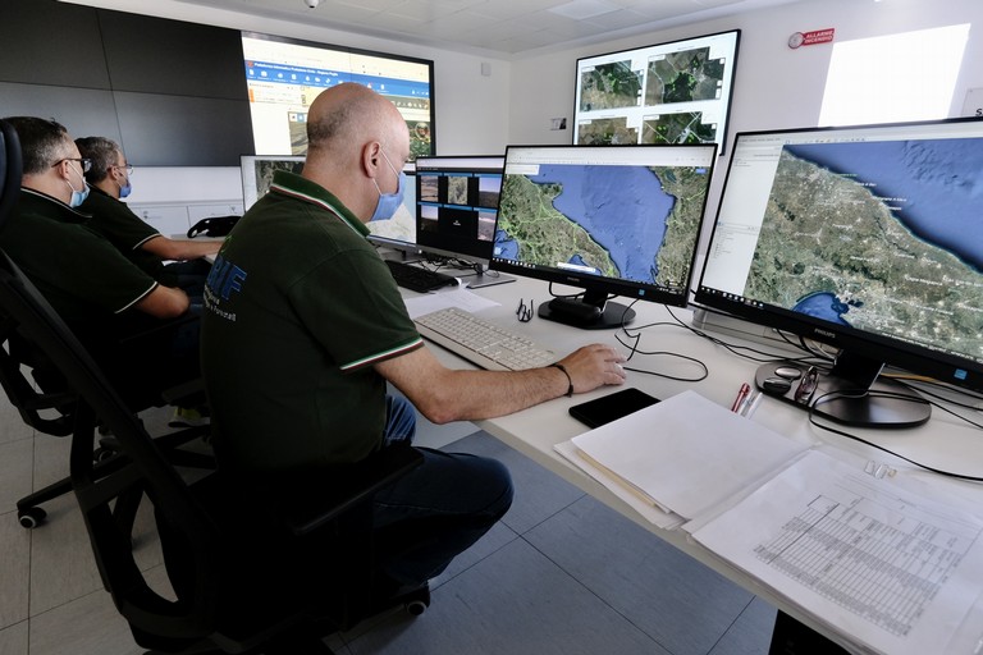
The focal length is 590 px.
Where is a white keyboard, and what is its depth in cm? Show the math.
Location: (481, 340)
Edge pixels: (415, 319), (549, 363)
Size in the image = √((549 − 415)² + (363 − 319)²) = 141 px
Physical size ≈ 23.5 cm
Depth = focal length × physical size ÷ size in the image = 590 × 23.5 ÷ 141 = 98.3 cm
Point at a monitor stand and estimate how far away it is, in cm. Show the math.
Location: (847, 393)
Edge pixels: (755, 374), (931, 411)
Size in the image = √((931 − 755)² + (411 − 374)²) = 180 px
Physical size ≈ 24.4 cm
Depth = focal length × physical size ÷ size in the image = 590 × 24.4 ÷ 180 = 80.0 cm
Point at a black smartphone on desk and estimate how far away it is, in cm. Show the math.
Location: (611, 407)
Edge pixels: (570, 415), (657, 398)
Size in the image = √((657 − 570)² + (415 − 398)²) = 89 px
Physical size ≈ 11.6 cm
Depth = focal length × physical size ÷ size in the image = 590 × 11.6 ÷ 89 = 76.9 cm
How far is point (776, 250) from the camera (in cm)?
82.3
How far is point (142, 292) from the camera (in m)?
1.273
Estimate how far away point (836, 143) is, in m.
0.754
